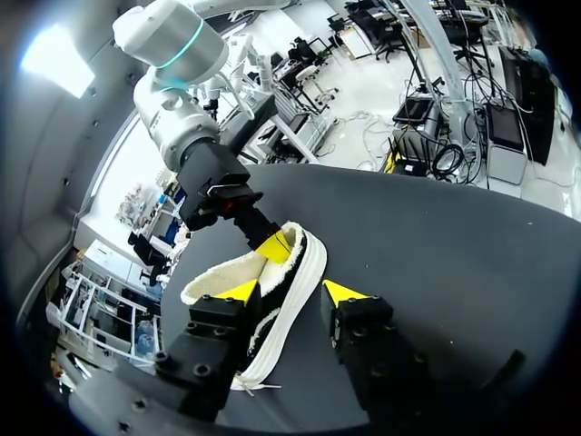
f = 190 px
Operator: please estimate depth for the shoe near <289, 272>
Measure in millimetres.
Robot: 200 millimetres
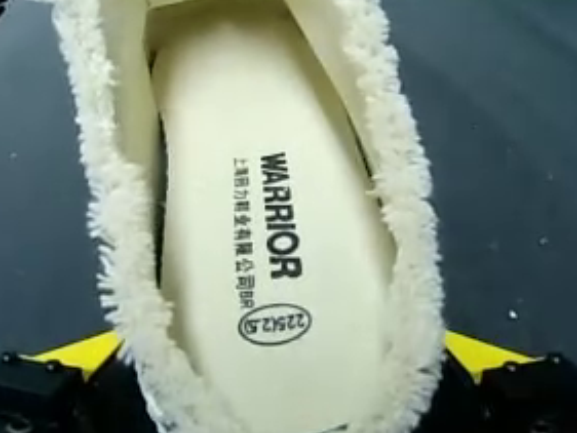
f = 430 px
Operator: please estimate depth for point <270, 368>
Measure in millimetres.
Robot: 86 millimetres
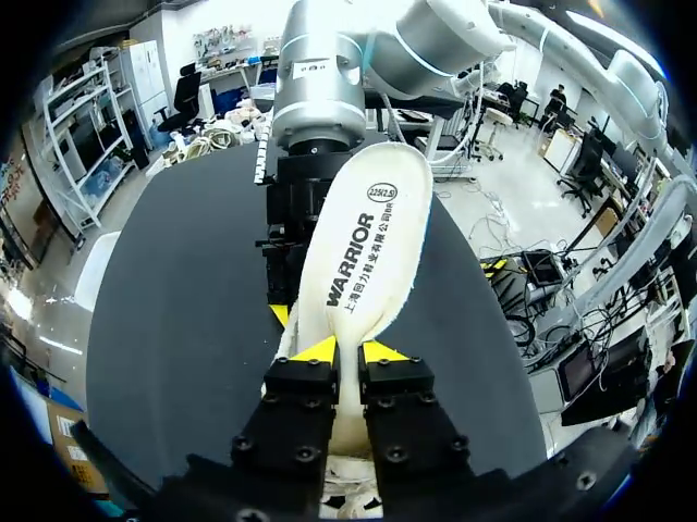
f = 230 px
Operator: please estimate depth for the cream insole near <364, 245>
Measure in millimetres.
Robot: 125 millimetres
